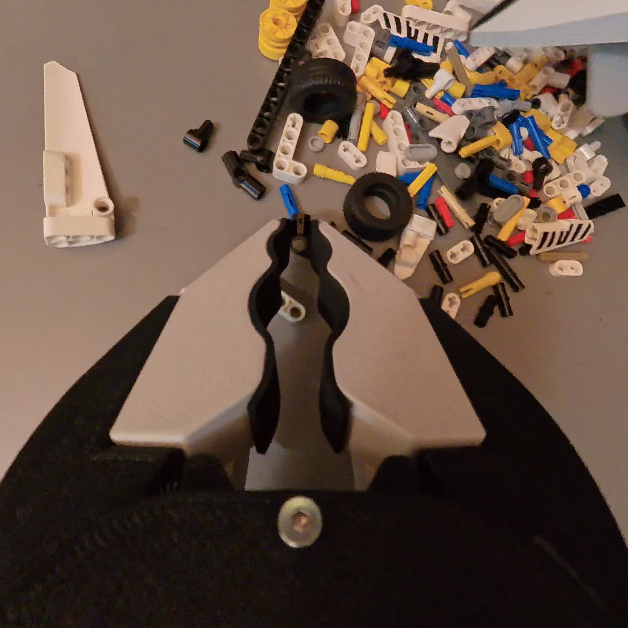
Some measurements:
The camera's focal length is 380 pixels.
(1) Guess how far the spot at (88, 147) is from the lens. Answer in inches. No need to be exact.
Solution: 6 inches
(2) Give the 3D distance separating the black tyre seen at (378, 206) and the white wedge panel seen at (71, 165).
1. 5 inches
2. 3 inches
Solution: 1
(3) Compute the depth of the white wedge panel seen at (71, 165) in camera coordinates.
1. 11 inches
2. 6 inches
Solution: 2
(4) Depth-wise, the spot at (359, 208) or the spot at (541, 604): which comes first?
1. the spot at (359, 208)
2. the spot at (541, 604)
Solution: 2
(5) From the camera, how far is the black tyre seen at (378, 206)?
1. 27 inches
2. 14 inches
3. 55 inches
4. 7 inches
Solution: 4
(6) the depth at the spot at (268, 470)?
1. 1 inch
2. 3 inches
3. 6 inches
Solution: 3
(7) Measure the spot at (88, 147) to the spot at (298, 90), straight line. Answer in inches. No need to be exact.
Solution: 4 inches
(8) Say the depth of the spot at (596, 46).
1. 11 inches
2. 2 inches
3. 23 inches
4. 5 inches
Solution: 4
